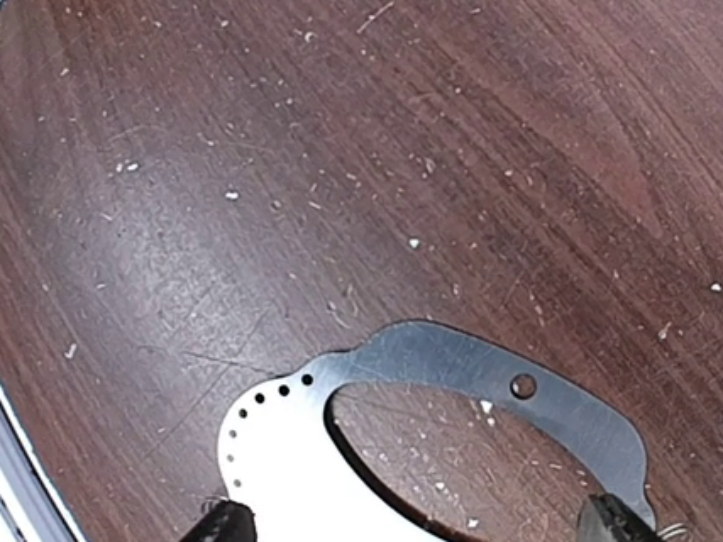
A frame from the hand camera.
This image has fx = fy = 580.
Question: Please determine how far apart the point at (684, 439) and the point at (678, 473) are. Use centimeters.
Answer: It's about 1.3cm.

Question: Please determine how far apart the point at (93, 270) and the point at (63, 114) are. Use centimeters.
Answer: It's about 7.7cm.

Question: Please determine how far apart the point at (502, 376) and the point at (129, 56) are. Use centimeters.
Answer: It's about 20.5cm.

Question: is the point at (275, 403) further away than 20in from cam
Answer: No

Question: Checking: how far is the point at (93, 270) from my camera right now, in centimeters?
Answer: Approximately 22.9cm.

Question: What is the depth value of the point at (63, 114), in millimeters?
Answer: That's 239mm.

